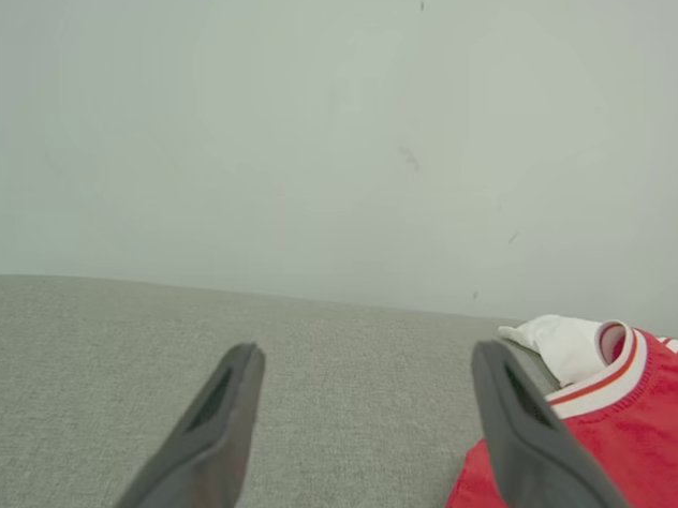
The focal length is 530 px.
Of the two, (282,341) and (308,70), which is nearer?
(282,341)

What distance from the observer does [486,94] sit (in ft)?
2.032

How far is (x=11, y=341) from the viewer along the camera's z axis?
32.2cm

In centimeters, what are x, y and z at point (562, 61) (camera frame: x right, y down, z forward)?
(25.6, -22.0, 61.0)

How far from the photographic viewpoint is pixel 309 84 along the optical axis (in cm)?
60.1

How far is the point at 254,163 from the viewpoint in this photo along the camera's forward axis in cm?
63.1

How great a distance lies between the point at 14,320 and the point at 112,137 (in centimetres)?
32.1

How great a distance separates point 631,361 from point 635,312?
0.561 m

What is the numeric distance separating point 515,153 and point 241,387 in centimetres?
62.2

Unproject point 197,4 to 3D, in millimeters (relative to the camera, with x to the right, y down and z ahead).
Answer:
(-147, -259, 564)

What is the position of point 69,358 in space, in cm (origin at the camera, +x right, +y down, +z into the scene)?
(-15.7, 6.1, 30.7)

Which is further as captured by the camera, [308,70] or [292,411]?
[308,70]

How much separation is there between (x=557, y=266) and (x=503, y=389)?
68.5 cm

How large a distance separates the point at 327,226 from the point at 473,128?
0.211 meters

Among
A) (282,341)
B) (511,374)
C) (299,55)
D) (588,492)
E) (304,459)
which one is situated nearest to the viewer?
(588,492)

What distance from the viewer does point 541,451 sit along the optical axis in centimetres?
7.3

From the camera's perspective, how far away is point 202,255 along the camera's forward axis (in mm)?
673

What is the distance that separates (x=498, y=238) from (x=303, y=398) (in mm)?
472

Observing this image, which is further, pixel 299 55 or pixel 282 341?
pixel 299 55

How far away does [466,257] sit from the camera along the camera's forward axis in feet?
2.296

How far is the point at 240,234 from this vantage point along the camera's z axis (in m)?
0.665

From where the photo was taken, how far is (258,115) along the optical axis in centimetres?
61.1

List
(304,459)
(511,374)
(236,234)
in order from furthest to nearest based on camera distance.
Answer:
1. (236,234)
2. (304,459)
3. (511,374)
